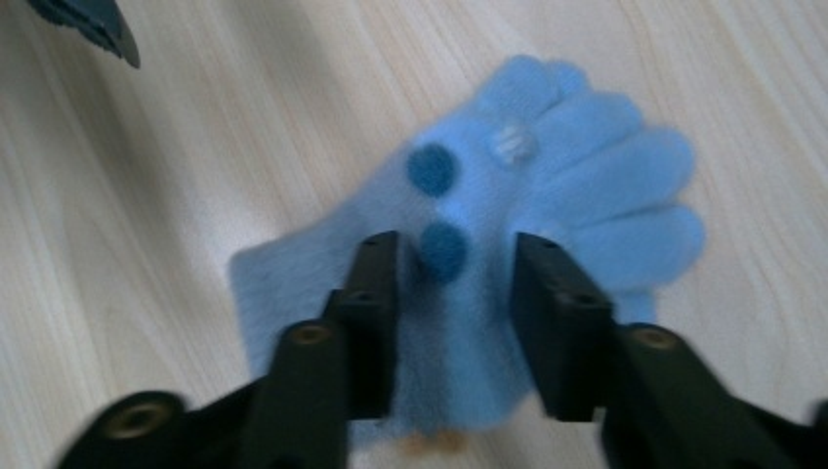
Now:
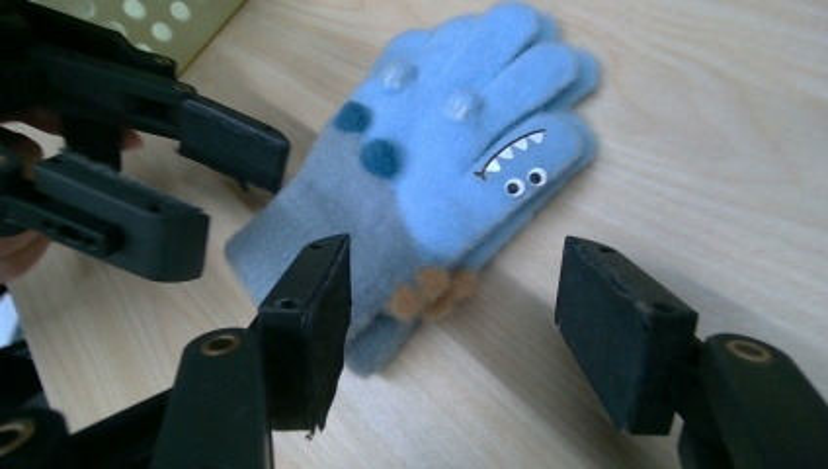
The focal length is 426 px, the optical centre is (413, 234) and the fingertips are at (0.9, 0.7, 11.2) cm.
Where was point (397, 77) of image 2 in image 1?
[516, 152]
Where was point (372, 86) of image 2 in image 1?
[476, 133]
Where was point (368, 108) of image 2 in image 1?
[457, 164]
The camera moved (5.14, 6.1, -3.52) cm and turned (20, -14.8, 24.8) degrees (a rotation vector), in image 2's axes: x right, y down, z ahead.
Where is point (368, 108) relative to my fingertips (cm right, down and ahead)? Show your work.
Match in image 1: (457, 164)
Lens distortion: small
Corrected for the turn = (457, 164) rotated by (-20, 14.8, -24.8) degrees = (568, 273)
Disparity in x = 568 - 368 = 200 px
Pixels from centre = 568 - 413 = 155 px
Depth = (focal length × move right - pixels from centre × move ahead) / disparity = (426 × 5.14 - 155 × (-3.52)) / 200 = (2189.64 - (-545.6)) / 200 = 2735.24 / 200 = 13.7 cm
Right of the camera = (x - centre x) × depth / focal length = (368 - 413) × 13.7 / 426 = -1.4 cm
Down from the camera = (y - centre y) × depth / focal length = (108 - 234) × 13.7 / 426 = -4.1 cm
From the fingertips = (right, down, depth) - fingertips = (-1.4, -4.1, 13.7) - (0.9, 0.7, 11.2) = (-2.3, -4.8, 2.5) cm
Between the fingers? no
